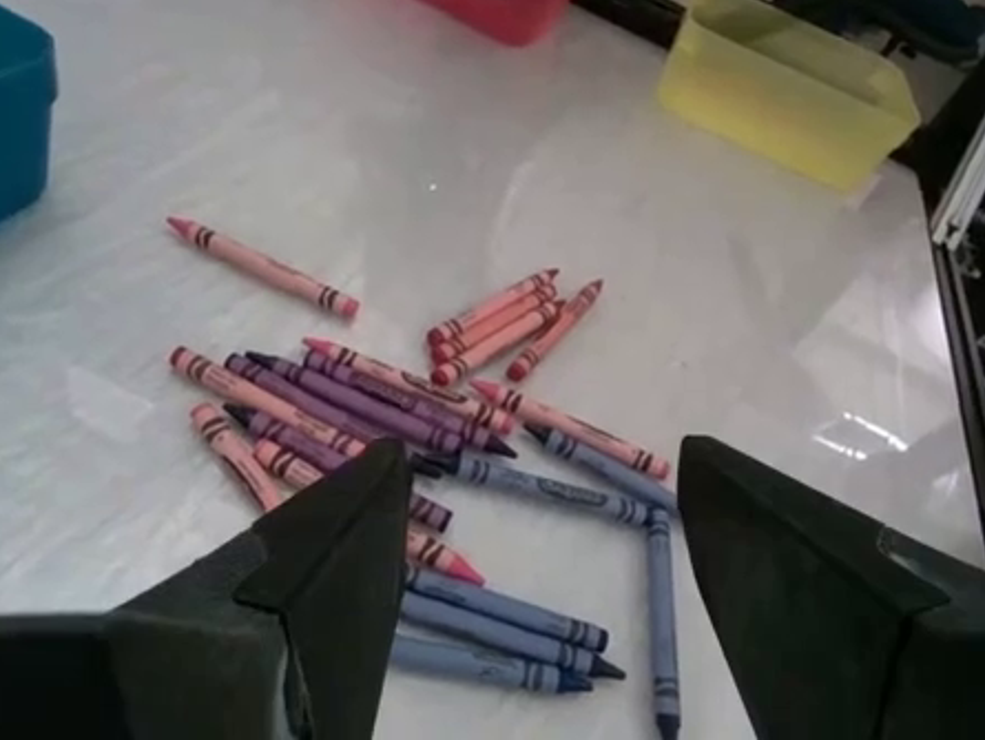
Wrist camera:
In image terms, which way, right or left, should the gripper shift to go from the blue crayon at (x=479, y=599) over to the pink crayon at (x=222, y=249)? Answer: Left.
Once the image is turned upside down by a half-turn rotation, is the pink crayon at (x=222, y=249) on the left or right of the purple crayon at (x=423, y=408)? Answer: Right.
